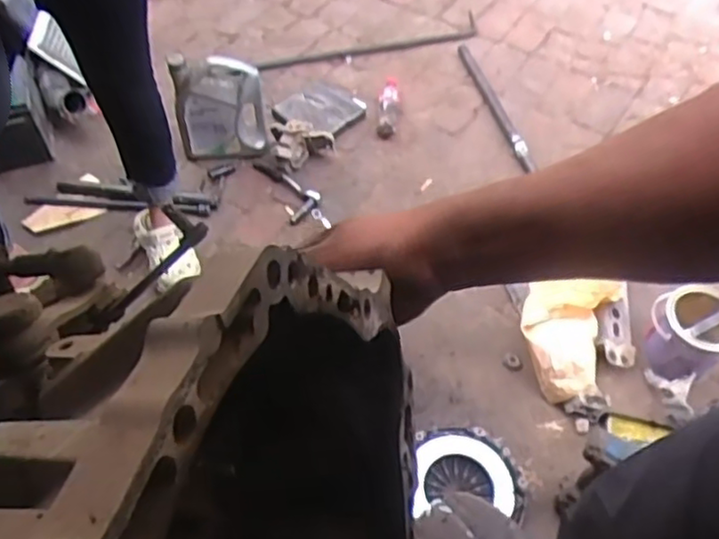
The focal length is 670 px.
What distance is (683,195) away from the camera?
0.366m

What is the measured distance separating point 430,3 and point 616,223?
6.117 ft

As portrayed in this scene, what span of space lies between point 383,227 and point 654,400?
1.153m

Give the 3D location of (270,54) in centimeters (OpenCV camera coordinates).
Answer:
(-23.4, -56.8, 177.4)

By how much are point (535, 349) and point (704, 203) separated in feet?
3.478

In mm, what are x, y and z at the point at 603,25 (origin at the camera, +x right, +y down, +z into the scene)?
(820, -820, 2252)

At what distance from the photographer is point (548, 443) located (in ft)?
4.364

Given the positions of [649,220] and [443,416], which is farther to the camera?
[443,416]

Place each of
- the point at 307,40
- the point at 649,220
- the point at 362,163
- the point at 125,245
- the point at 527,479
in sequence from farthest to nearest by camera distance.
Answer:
the point at 307,40
the point at 362,163
the point at 125,245
the point at 527,479
the point at 649,220

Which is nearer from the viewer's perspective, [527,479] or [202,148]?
[527,479]

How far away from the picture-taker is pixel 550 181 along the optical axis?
0.421 m

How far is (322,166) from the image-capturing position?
1.644 metres

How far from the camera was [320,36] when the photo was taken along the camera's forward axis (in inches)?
73.85

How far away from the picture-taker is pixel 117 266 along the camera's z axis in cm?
144.3

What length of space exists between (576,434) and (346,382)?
41.20 inches

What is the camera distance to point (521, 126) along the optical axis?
1825 millimetres

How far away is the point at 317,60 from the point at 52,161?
2.393ft

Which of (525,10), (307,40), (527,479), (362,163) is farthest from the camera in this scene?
(525,10)

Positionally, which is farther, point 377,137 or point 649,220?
point 377,137

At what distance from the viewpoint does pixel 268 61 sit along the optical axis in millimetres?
1757

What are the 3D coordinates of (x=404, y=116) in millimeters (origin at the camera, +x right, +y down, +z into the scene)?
(118, -403, 1761)

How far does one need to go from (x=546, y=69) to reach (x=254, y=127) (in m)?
0.958

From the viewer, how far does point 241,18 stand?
186.2cm
